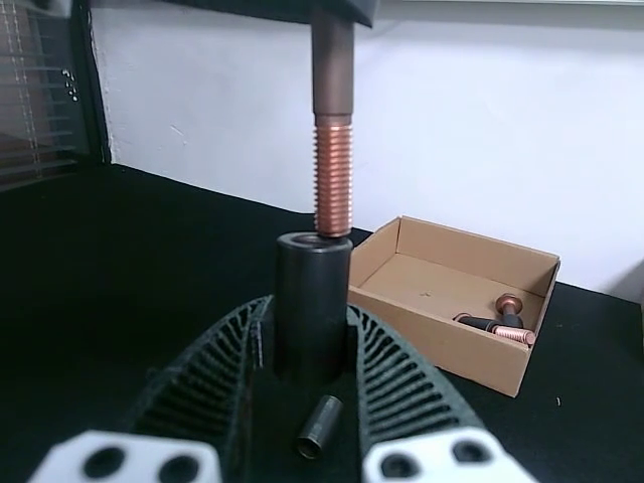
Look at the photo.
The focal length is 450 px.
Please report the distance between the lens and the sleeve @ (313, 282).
10.9cm
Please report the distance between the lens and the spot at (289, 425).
26.8cm
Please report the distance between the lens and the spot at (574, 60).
37.1cm
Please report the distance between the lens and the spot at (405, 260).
45.3cm
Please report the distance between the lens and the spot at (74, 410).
27.1cm
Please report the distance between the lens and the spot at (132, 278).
41.1cm
